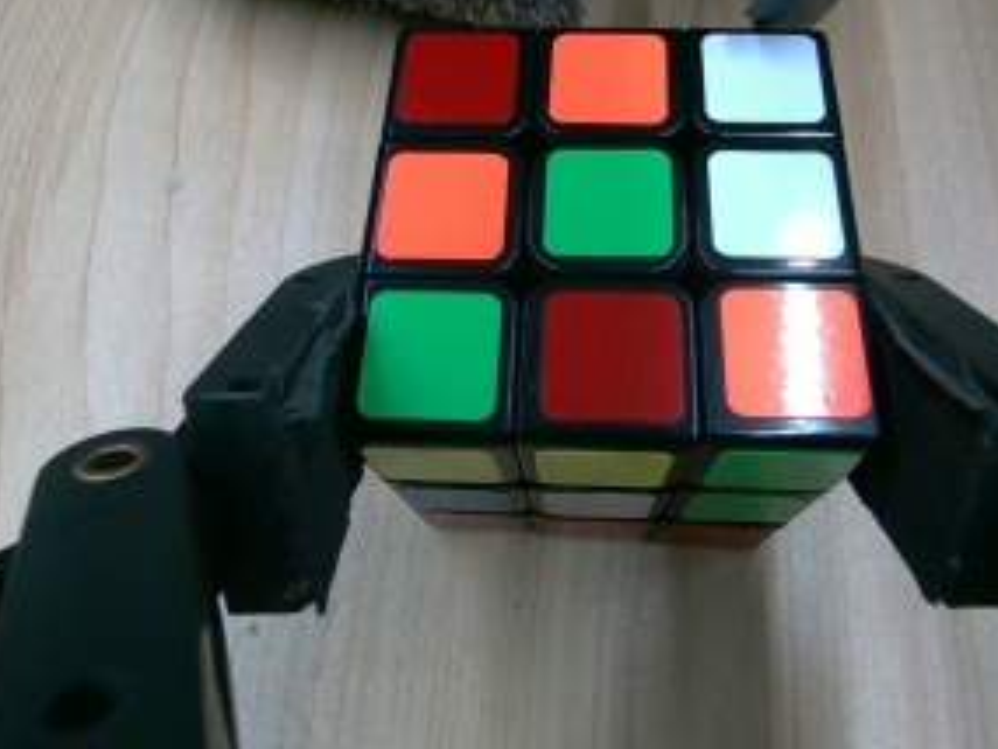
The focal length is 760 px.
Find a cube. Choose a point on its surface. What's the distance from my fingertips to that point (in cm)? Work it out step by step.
Where the fingertips would meet: at (618, 372), depth ≈ 11.2 cm
Cube: at (611, 225), depth ≈ 7.7 cm
Forward = object depth - fingertip depth = 7.7 - 11.2 = -3.5 cm
Right of the fingertips ≈ -0.4 cm
Down from the fingertips ≈ -1.7 cm
Straight-line distance = √(forward² + right² + down²) = √((-3.5)² + (-0.4)² + (-1.7)²) = 3.9 cm
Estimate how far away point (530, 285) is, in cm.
7.7
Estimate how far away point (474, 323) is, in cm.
7.4
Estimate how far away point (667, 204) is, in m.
0.078
